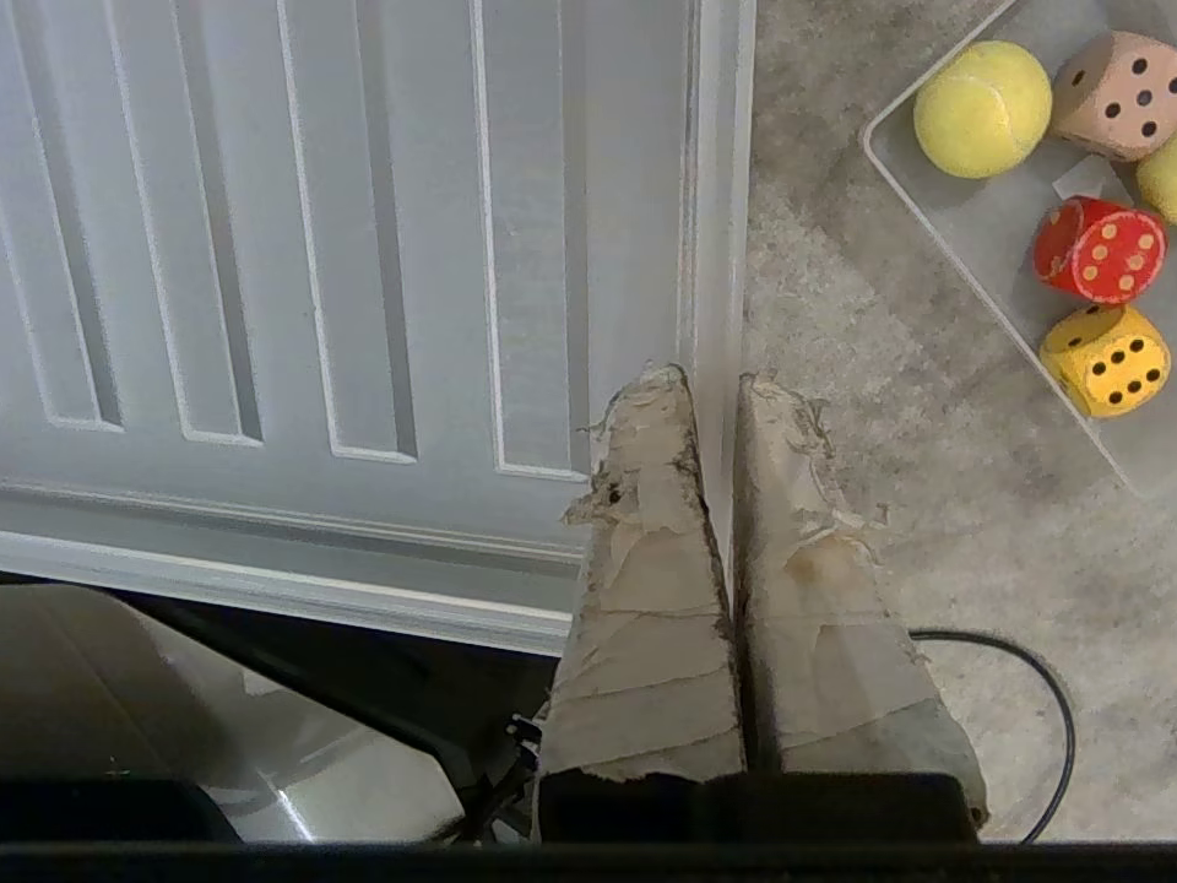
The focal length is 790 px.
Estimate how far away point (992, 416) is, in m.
0.495
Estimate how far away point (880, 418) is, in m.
0.499
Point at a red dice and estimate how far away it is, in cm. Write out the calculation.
Location: (1100, 247)
Endpoints: (1085, 298), (1113, 204)
Apparent size = sqrt((1113 - 1085)^2 + (298 - 204)^2) = 98 px
True size: about 4.8 cm
Depth = focal length * true size / apparent size = 790 * 4.8 / 98 = 38.7 cm
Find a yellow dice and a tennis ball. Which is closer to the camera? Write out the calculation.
Yellow dice: at (1106, 351), depth: about 42.4 cm
Tennis ball: at (986, 102), depth: about 36.7 cm
Depths: 36.7 < 42.4
Closer: tennis ball
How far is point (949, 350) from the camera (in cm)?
47.9
